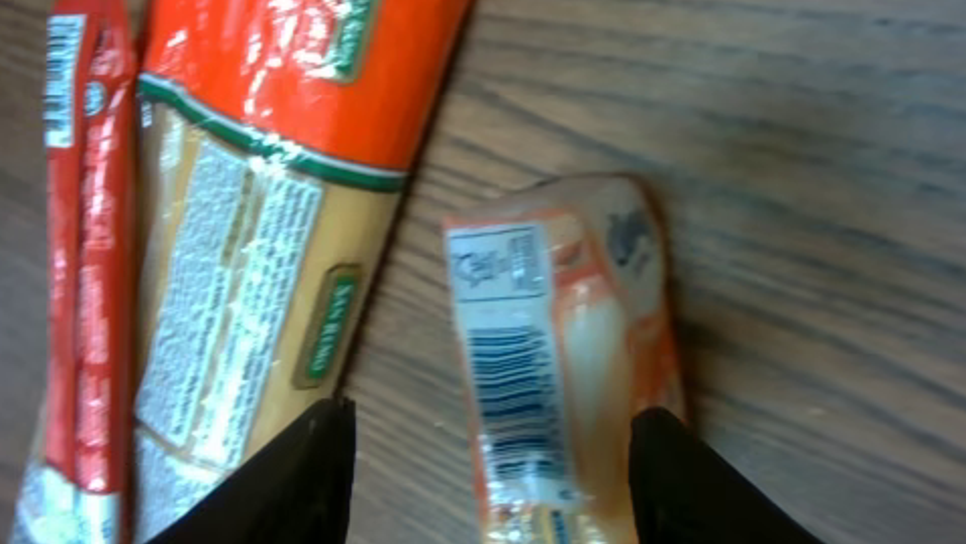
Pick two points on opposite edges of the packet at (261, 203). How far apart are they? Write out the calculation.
True span ≈ 6.2 cm
Opposite edges: (141, 161), (383, 247)
Span in the image = √((383 − 141)² + (247 − 161)²) = 257 px
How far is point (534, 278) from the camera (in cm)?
9.9
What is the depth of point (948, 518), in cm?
12.4
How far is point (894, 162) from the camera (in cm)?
12.6
